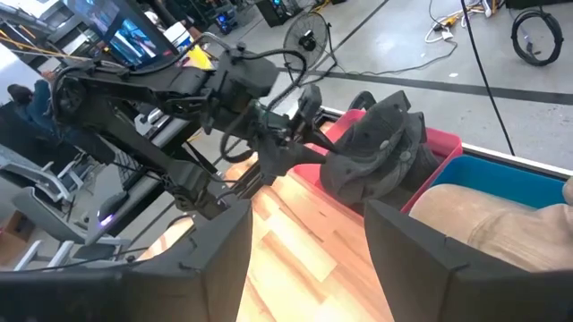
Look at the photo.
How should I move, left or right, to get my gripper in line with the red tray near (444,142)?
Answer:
Right.
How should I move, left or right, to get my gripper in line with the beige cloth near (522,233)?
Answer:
Right.
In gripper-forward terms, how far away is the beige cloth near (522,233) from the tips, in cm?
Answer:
Roughly 15.1 cm.
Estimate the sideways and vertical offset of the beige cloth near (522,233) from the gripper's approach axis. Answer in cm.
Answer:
Right: 23.0 cm, down: 11.3 cm.
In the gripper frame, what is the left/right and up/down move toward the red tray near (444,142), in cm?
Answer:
Right: 23.2 cm, down: 6.9 cm.
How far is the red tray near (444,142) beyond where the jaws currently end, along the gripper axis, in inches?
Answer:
Roughly 12.8 in.
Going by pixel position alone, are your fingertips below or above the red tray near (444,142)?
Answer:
Below.
